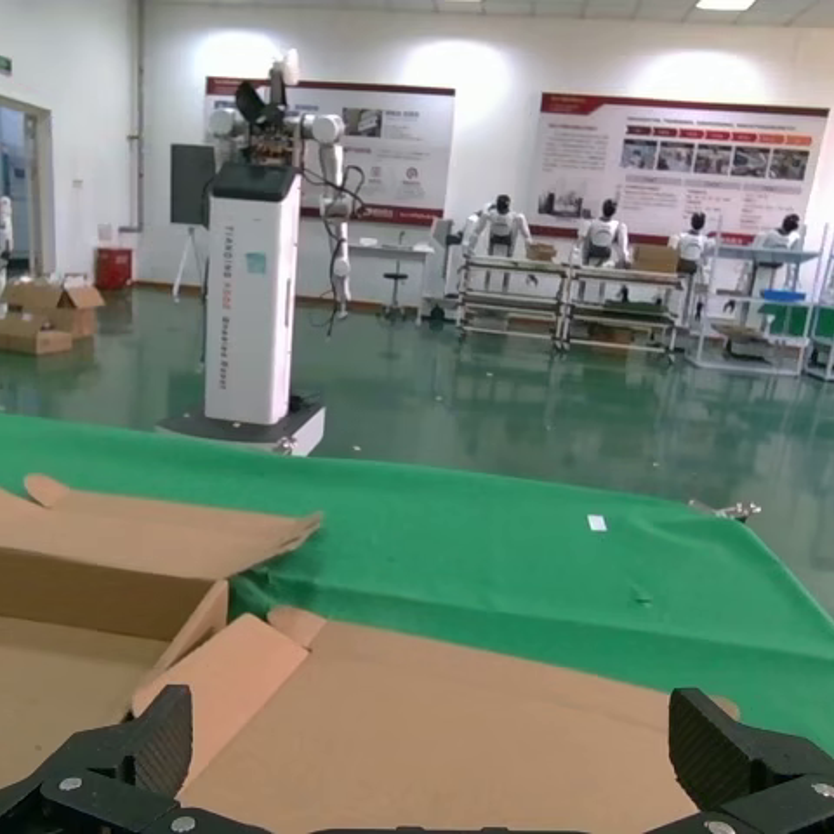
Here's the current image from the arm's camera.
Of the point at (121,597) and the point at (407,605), the point at (121,597) is higher.
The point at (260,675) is 23 millimeters above the table.
